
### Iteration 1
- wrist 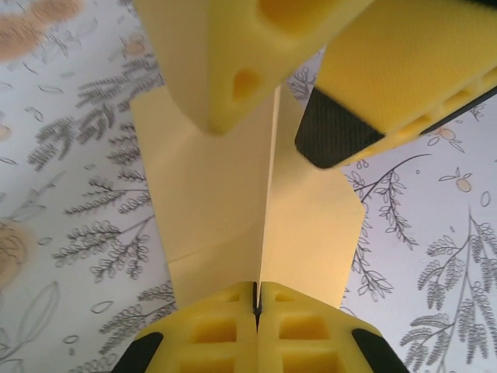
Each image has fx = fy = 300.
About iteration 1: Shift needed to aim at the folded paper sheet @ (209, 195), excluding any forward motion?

2.1 centimetres left and 0.8 centimetres up, roughly.


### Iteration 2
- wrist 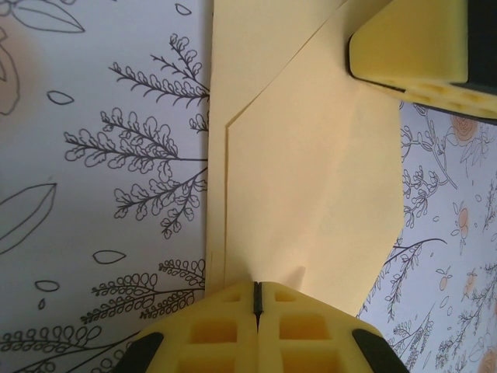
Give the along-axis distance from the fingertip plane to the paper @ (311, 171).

2.8 centimetres along the approach axis.

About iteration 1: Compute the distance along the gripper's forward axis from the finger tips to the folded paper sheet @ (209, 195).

Around 5.3 centimetres forward.

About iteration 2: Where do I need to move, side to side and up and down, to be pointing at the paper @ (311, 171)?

You'd go 1.9 centimetres right and 3.0 centimetres up.

